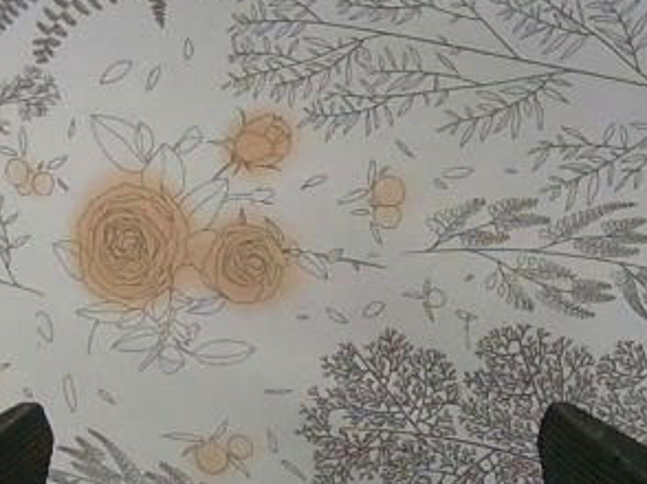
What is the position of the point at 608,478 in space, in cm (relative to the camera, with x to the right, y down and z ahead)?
(3.9, 3.2, 11.6)

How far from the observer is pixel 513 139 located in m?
0.269

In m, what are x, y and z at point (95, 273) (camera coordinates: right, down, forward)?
(-0.078, 0.011, 0.295)

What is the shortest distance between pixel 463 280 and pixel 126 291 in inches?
4.44

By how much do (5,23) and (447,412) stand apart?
199mm

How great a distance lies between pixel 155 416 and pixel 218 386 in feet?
0.084

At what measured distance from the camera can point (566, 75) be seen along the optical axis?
0.266 metres

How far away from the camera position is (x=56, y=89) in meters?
0.297

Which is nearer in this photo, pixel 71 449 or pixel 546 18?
pixel 546 18

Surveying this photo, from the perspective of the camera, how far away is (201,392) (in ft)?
0.945

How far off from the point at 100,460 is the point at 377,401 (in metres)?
0.100

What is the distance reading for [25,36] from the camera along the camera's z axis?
29.9cm

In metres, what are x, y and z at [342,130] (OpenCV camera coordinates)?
(0.006, -0.035, 0.279)

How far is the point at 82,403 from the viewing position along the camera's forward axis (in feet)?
0.972

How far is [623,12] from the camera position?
10.35 inches

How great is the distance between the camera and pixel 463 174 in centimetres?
27.2

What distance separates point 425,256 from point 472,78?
0.056m

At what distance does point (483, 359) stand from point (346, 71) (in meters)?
0.100

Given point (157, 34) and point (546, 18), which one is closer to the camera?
point (546, 18)

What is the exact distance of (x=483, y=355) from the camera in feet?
0.888
